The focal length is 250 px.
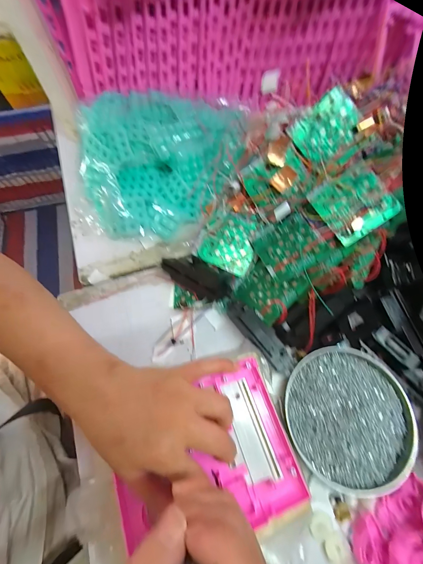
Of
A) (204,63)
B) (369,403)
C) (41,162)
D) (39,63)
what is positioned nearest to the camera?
(369,403)

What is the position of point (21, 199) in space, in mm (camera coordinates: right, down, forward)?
(-884, -384, 1144)

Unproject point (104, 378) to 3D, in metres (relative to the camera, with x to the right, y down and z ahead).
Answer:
(-0.090, 0.081, 0.208)

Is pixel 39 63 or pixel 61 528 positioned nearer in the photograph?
pixel 61 528

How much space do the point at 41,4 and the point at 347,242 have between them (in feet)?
1.673

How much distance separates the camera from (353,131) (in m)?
0.289

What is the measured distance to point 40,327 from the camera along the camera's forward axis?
0.222 metres

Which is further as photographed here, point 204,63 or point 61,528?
point 204,63

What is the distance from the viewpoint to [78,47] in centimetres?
36.0

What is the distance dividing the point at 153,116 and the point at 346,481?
0.511 metres

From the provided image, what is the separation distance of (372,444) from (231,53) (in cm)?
53.8

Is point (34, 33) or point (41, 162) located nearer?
point (34, 33)

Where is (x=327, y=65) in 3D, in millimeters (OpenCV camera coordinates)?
(187, -349, 398)

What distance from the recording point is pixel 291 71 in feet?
1.320

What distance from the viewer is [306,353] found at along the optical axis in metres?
0.289

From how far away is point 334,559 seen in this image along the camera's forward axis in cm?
23.6

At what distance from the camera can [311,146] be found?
289 mm

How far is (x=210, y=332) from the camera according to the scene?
1.061 ft

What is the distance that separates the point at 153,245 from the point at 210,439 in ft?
0.834

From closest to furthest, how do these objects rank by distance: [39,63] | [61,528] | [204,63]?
1. [61,528]
2. [39,63]
3. [204,63]

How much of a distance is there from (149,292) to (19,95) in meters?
1.557

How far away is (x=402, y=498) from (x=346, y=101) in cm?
42.4

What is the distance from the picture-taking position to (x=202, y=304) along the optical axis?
32.0 centimetres
